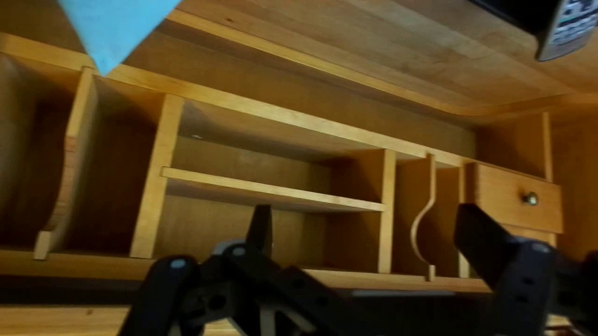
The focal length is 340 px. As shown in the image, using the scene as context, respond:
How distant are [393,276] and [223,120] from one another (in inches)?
11.38

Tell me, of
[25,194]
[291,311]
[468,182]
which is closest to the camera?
[291,311]

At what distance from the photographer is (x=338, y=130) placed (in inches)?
16.87

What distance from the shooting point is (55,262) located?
0.937ft

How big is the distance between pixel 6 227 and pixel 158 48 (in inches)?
10.63

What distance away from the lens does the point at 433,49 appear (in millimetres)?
490

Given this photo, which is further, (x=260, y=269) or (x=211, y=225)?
(x=211, y=225)

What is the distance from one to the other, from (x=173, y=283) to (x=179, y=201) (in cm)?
37.4

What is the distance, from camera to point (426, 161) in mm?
496

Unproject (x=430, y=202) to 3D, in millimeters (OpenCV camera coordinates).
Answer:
(180, 45, 479)

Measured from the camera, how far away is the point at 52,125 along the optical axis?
0.391 meters

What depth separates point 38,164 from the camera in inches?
15.09

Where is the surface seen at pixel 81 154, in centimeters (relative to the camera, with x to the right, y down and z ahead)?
(-21.1, -1.6, 32.8)

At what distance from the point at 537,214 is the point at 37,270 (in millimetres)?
674

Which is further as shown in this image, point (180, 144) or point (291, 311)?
point (180, 144)

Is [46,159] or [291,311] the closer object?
[291,311]

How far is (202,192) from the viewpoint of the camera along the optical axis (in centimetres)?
40.8

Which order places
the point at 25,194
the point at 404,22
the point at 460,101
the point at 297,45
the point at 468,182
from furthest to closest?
the point at 460,101 → the point at 468,182 → the point at 297,45 → the point at 404,22 → the point at 25,194

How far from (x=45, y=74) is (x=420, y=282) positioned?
0.482 m

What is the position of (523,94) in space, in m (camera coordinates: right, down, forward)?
(0.388, -0.134, 0.599)

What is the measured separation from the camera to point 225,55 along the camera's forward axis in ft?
1.613

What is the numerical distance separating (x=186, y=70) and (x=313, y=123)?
0.200 m

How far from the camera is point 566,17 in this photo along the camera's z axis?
12.70 inches
